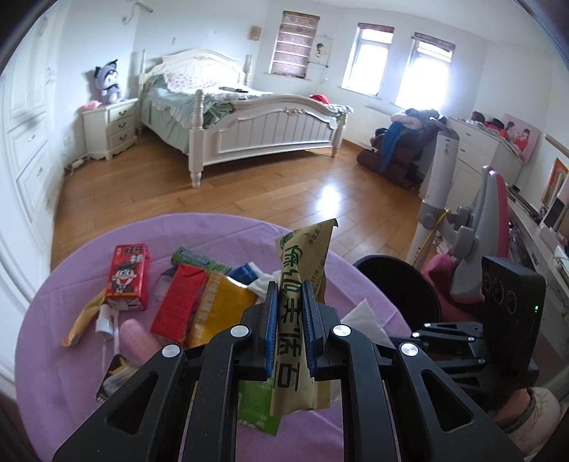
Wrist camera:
- Give me the range from the camera to the spot at (188, 75).
Options: 6.67 meters | 3.95 meters | 2.33 meters | 11.29 meters
- 2.33 meters
- Work out how far the spot at (456, 294) is from the camera's viewpoint.
Options: 0.48 meters | 0.34 meters
- 0.48 meters
- Would you say the spot at (357, 193) sits under 4.7 meters away from the camera?
Options: Yes | No
- Yes
- depth of the spot at (159, 79)
Options: 2.01 meters | 1.00 meters
- 2.01 meters
- Depth estimate for the spot at (329, 284), please.
Options: 0.30 meters | 0.49 meters
- 0.30 meters
- What distance separates the spot at (105, 261) from the camera?
Options: 0.12 meters | 0.46 meters | 0.89 meters | 0.24 meters
- 0.24 meters
